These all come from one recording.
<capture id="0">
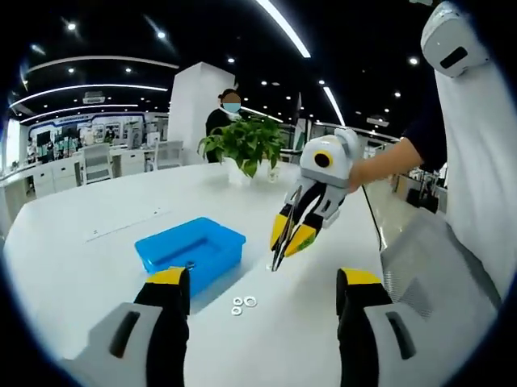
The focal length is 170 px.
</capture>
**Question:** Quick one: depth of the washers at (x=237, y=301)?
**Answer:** 0.7 feet

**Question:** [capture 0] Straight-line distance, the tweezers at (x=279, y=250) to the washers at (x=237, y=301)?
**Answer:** 0.3 feet

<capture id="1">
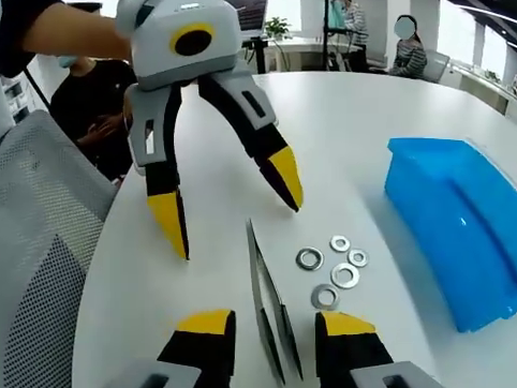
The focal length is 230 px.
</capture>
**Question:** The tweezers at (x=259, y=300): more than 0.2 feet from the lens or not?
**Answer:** yes

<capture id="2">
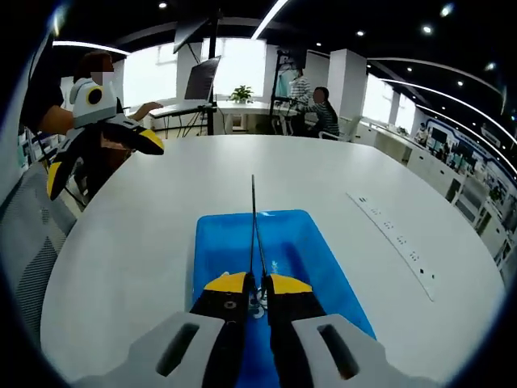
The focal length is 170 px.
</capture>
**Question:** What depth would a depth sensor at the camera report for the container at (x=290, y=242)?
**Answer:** 0.7 feet

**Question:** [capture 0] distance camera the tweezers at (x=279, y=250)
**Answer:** 0.7 feet

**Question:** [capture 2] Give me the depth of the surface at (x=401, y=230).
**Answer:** 0.8 feet

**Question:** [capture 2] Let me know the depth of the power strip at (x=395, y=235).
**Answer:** 0.8 feet

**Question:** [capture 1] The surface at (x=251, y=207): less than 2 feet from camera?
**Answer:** yes

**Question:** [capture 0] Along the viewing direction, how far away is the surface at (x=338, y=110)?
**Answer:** 15.5 feet

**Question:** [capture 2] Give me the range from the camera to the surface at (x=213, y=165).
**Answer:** 1.3 feet

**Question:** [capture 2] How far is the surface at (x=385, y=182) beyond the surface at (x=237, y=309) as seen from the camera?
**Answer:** 1.2 feet

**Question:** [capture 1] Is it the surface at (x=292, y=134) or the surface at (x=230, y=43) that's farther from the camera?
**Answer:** the surface at (x=292, y=134)

